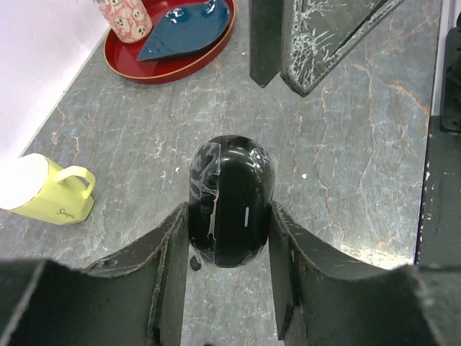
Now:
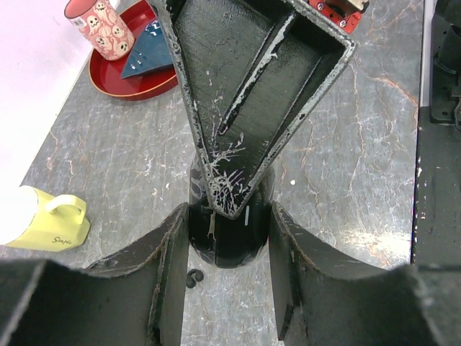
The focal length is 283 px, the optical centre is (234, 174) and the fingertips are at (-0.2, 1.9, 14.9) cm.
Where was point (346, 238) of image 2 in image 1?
[353, 233]
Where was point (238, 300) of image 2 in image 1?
[242, 286]
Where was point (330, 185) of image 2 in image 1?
[341, 182]
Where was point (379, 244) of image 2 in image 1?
[386, 240]
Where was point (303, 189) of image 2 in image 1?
[314, 183]
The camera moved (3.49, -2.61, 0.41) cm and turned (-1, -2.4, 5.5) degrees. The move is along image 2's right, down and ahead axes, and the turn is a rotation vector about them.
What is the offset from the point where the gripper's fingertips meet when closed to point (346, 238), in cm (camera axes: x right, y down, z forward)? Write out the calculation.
In image 1: (353, 233)
Lens distortion: small
With the camera's turn undone = (353, 233) rotated by (1, 2.4, -5.5) degrees = (372, 217)
Parallax in x = 372 - 346 = 26 px
Pixels from centre = 372 - 234 = 138 px
Depth = (focal length * move right - pixels from centre * move ahead) / parallax = (283 * 3.49 - 138 * 0.41) / 26 = (987.67 - 56.58) / 26 = 931.09 / 26 = 35.8 cm
Right of the camera ≈ 14.2 cm
Down from the camera ≈ 8.3 cm
Offset = (right, down, depth) - fingertips = (14.2, 8.3, 35.8) - (-0.2, 1.9, 14.9) = (14.4, 6.4, 20.9) cm
Would closing now pinch that exact spot? no
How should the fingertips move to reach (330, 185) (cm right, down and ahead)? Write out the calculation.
In image 1: (341, 182)
Lens distortion: small
With the camera's turn undone = (341, 182) rotated by (1, 2.4, -5.5) degrees = (355, 166)
Parallax in x = 355 - 330 = 25 px
Pixels from centre = 355 - 234 = 121 px
Depth = (focal length * move right - pixels from centre * move ahead) / parallax = (283 * 3.49 - 121 * 0.41) / 25 = (987.67 - 49.61) / 25 = 938.06 / 25 = 37.5 cm
Right of the camera = (x - centre x) * depth / focal length = (330 - 234) * 37.5 / 283 = 12.7 cm
Down from the camera = (y - centre y) * depth / focal length = (185 - 174) * 37.5 / 283 = 1.5 cm
Offset = (right, down, depth) - fingertips = (12.7, 1.5, 37.5) - (-0.2, 1.9, 14.9) = (12.9, -0.4, 22.6) cm
Would closing now pinch that exact spot? no
